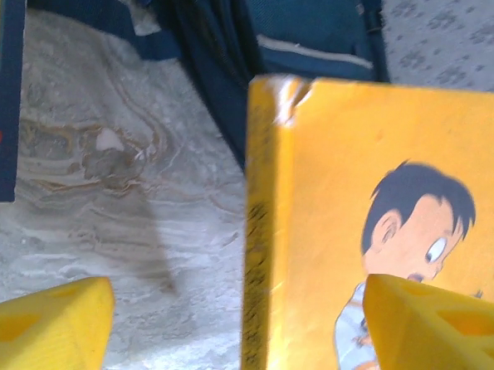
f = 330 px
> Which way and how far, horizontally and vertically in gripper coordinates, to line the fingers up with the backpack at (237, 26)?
right by 0.4 cm, up by 6.0 cm
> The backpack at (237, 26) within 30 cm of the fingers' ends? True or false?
true
